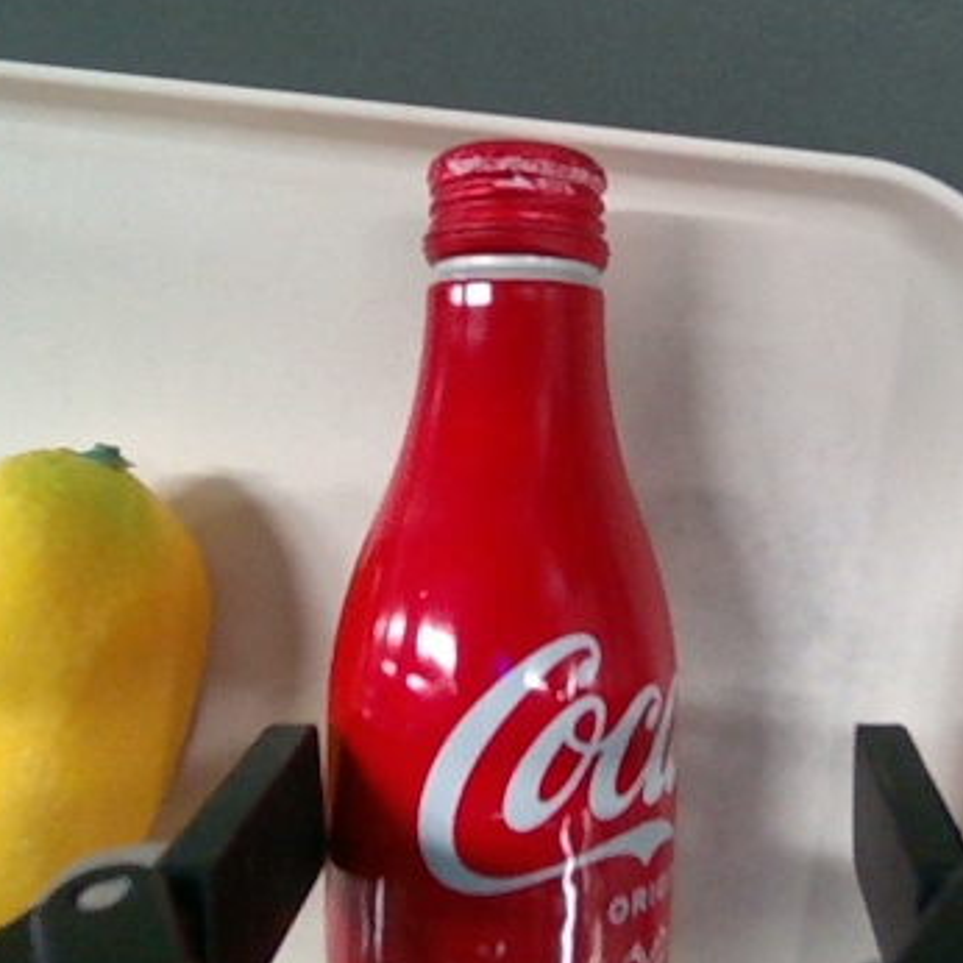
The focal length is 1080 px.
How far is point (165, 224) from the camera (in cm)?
21.4
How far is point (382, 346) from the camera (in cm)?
20.5
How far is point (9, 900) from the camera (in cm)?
15.0
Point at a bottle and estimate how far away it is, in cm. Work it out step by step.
Position in the image: (519, 641)
Endpoints: (346, 599), (666, 599)
Size in pixels = 666 - 346 = 320 px
Real size ≈ 4.4 cm
Distance = focal length * real size / size in pixels = 1080 * 4.4 / 320 = 14.8 cm
